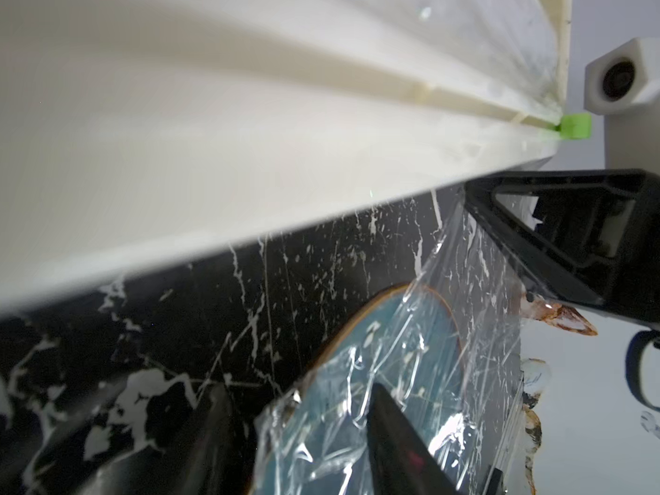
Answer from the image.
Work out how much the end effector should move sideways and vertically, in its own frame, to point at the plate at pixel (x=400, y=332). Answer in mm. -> Right by 66 millimetres and down by 67 millimetres
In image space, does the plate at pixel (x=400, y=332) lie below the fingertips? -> No
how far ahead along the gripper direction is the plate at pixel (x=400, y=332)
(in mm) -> 93 millimetres
